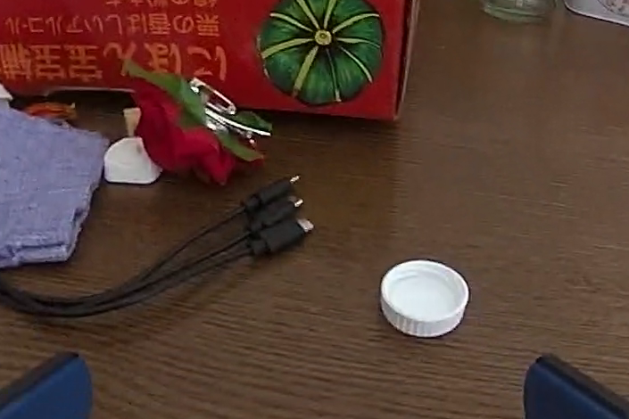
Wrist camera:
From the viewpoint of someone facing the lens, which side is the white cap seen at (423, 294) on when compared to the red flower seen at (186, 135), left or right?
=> left
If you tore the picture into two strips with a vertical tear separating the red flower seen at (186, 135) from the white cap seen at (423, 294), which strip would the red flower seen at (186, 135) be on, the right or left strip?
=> left
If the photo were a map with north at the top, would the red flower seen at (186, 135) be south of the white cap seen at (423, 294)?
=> no
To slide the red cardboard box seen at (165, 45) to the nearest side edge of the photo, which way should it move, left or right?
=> left
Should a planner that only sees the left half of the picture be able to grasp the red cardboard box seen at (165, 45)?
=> yes
